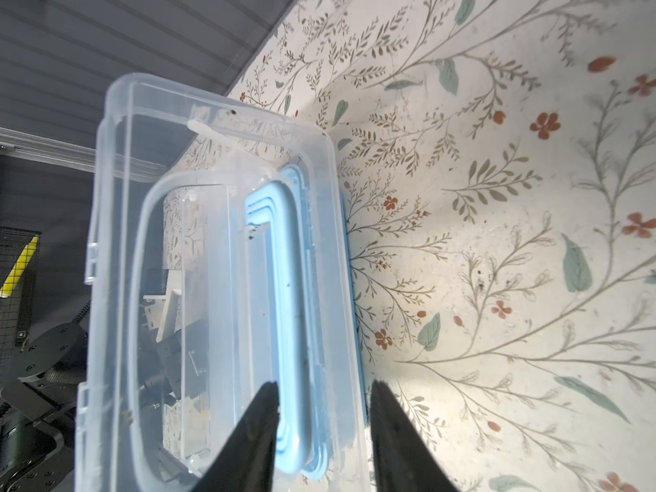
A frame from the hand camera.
Prompt: What is the depth value of the spot at (644, 16)? In cm, please. Just the number.
Response: 16.0

Prompt: Need the farther of the spot at (589, 441) and the spot at (43, 156) from the camera.
Response: spot at (43, 156)

Prompt: I want to know how far the spot at (416, 113) is from the camera. In cm, please. Just the number.
Response: 26.0

Prompt: I want to know how far the spot at (413, 343) is from the camera. In cm, please. Just the number.
Response: 25.2

Prompt: Are the camera and the spot at (101, 78) separated by more than 28 centimetres? True or false?
Response: True

Prompt: the camera and the spot at (298, 59) less than 17 centimetres apart? True or false?
Response: False

